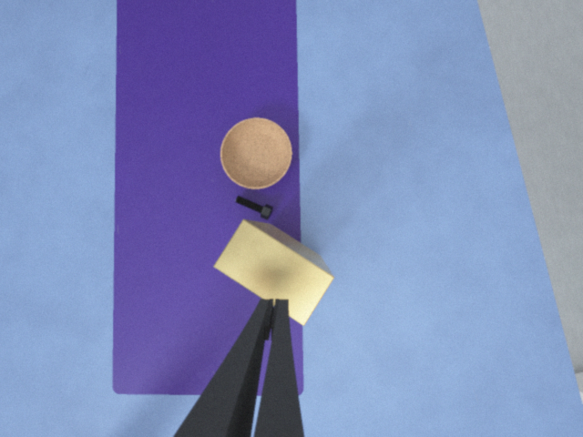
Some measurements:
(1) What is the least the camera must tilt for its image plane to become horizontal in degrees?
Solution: 4 deg
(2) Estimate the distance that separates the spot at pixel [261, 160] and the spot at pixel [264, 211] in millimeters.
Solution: 64 mm
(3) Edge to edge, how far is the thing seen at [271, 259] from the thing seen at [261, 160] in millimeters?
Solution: 41 mm
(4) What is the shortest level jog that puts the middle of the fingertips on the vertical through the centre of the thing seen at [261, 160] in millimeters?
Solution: 137 mm
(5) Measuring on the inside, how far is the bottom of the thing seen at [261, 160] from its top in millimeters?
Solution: 17 mm
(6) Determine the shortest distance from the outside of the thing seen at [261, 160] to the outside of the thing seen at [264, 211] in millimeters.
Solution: 14 mm
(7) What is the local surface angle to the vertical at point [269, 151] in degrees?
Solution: 90 deg
